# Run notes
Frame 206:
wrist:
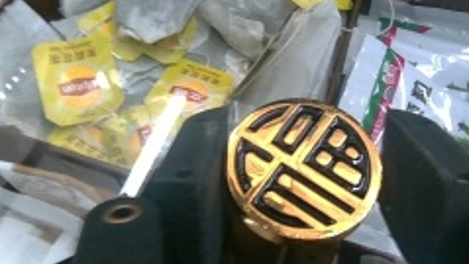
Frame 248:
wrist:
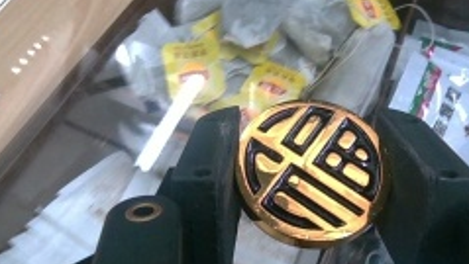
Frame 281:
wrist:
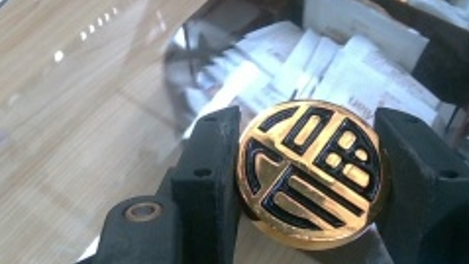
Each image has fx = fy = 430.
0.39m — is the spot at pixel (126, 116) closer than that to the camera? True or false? true
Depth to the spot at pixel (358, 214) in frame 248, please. approximately 0.086m
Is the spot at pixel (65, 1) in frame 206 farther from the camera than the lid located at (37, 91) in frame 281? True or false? false
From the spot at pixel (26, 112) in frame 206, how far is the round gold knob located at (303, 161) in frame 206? approximately 0.108m
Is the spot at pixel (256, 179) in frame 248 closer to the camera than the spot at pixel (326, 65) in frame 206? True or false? true
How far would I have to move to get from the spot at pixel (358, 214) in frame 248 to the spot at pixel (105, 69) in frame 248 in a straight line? approximately 0.144m
